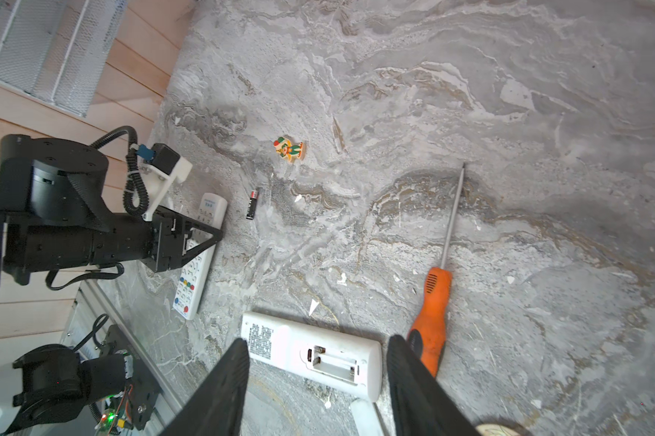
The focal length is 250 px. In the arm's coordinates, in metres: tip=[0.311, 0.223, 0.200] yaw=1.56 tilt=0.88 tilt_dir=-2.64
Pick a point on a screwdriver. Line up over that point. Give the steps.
Screwdriver: at (426, 334)
Going straight down, the gripper lands at: (406, 308)
Gap right in the picture ≈ 0.019 m
Gap up in the picture ≈ -0.017 m
Picture right, in the arm's axes = (cos(yaw), sin(yaw)) = (cos(1.56), sin(1.56)) = (0.011, 1.000)
Picture up, in the arm's axes = (-sin(yaw), cos(yaw)) = (-1.000, 0.011)
Move = gap right × picture right + gap up × picture up = 0.019 × (0.011, 1.000) + (-0.017) × (-1.000, 0.011) = (0.017, 0.019) m
Goal = tip + move = (0.311, 0.223) + (0.017, 0.019) = (0.328, 0.242) m
Distance to move = √(0.017² + 0.019²) = 0.025 m
Lined up already (within 0.02 m)? 0.025 ≥ 0.02, so no
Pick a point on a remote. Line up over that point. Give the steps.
Remote: at (213, 204)
Going straight down, the gripper lands at: (406, 308)
Gap right in the picture ≈ -0.273 m
Gap up in the picture ≈ 0.136 m
Picture right, in the arm's axes = (cos(yaw), sin(yaw)) = (cos(1.56), sin(1.56)) = (0.011, 1.000)
Picture up, in the arm's axes = (-sin(yaw), cos(yaw)) = (-1.000, 0.011)
Move = gap right × picture right + gap up × picture up = -0.273 × (0.011, 1.000) + 0.136 × (-1.000, 0.011) = (-0.139, -0.272) m
Goal = tip + move = (0.311, 0.223) + (-0.139, -0.272) = (0.172, -0.049) m
Distance to move = √((-0.139)² + (-0.272)²) = 0.305 m
Lined up already (within 0.02 m)? 0.305 ≥ 0.02, so no
